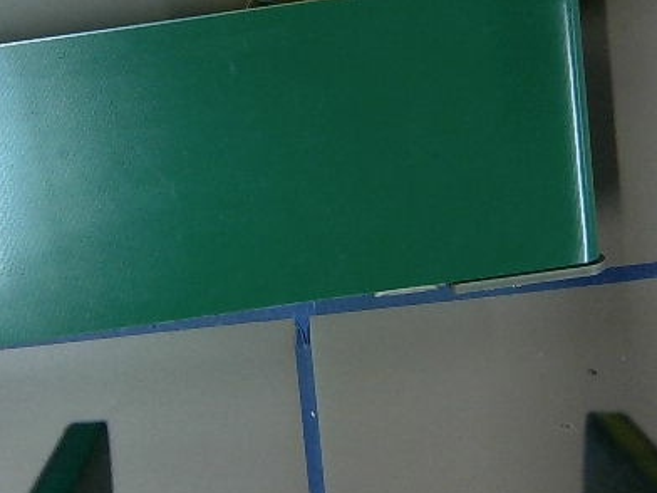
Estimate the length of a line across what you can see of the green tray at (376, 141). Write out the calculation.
Real size ≈ 14.7 cm
Edge pixels: (140, 28), (180, 317)
Apparent size = sqrt((180 - 140)^2 + (317 - 28)^2) = 292 px
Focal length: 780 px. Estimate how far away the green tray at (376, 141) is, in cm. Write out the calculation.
Distance from the camera = focal length * real size / apparent size = 780 * 14.7 / 292 = 39.3 cm
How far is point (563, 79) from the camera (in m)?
0.384
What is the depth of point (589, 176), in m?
0.393
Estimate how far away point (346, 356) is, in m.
0.482
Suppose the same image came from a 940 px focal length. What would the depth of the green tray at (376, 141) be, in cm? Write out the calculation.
Distance from the camera = focal length * real size / apparent size = 940 * 14.7 / 292 = 47.3 cm
